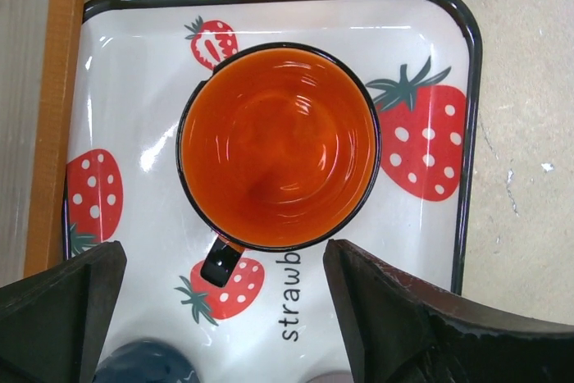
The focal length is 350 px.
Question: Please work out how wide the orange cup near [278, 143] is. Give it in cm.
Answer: Around 8.6 cm

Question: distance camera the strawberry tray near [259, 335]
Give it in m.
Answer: Around 0.252 m

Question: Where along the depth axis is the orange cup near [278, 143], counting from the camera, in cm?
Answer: Around 21.8 cm

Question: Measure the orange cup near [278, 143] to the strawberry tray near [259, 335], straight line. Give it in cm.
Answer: Around 13.8 cm

